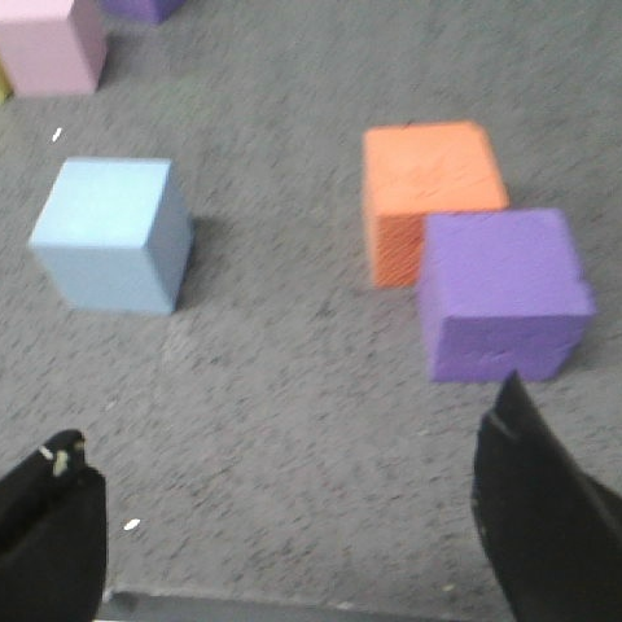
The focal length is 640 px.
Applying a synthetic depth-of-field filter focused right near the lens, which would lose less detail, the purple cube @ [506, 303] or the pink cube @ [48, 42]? the purple cube
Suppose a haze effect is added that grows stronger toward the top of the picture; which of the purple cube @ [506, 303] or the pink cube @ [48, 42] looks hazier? the pink cube
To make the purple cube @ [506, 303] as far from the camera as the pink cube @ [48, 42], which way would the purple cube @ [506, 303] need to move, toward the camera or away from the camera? away from the camera
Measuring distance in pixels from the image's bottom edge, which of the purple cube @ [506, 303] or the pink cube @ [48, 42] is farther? the pink cube
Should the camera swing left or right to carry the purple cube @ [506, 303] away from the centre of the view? left
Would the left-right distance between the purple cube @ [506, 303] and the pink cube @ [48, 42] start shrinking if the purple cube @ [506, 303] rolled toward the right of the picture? no
